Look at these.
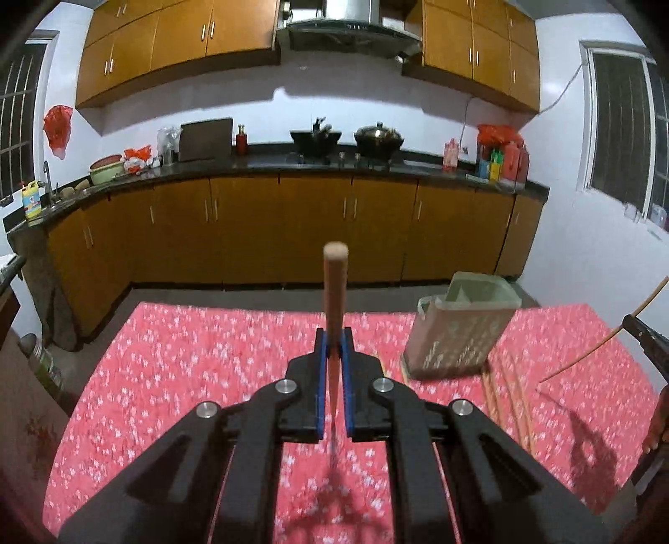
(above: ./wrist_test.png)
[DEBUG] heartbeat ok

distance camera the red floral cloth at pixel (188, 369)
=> approximately 12.5 inches
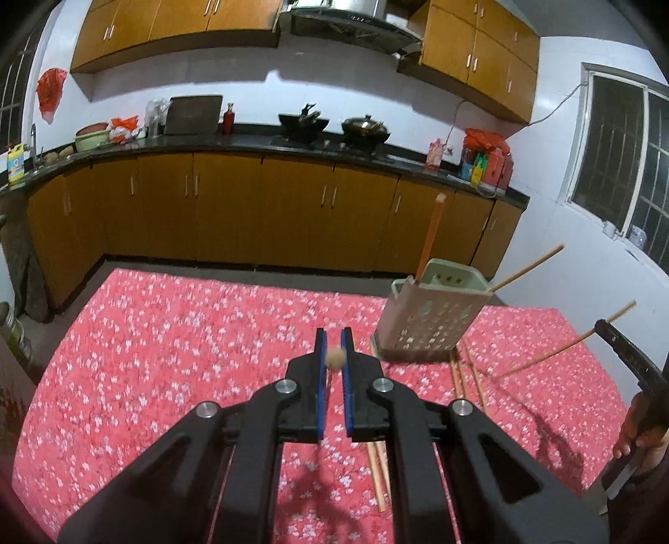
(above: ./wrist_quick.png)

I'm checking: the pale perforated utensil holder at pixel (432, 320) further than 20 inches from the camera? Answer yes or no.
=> no
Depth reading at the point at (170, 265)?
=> approximately 56.0 inches
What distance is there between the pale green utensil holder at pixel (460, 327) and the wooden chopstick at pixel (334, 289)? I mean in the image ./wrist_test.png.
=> approximately 10.0 inches
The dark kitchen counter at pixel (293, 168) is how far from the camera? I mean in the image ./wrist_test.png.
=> approximately 48.2 inches
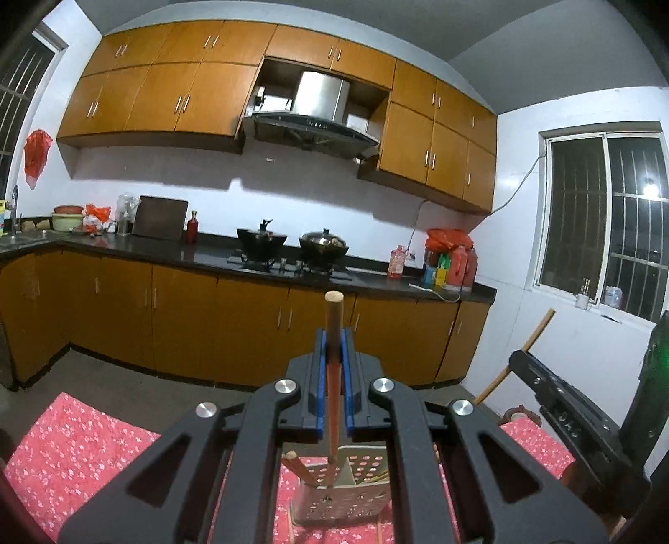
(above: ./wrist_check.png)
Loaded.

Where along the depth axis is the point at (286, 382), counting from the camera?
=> approximately 3.0 inches
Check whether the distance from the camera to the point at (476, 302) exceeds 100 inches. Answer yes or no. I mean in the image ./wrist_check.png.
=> no
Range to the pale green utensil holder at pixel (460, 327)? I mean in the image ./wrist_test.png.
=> approximately 11.0 inches
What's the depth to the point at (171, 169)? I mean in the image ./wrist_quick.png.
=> approximately 43.2 inches
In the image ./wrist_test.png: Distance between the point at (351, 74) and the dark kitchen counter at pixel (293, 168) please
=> approximately 37.9 inches
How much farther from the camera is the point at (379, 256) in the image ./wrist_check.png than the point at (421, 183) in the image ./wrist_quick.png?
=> 25.7 inches
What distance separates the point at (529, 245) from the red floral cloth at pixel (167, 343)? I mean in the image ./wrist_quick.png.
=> approximately 86.4 inches
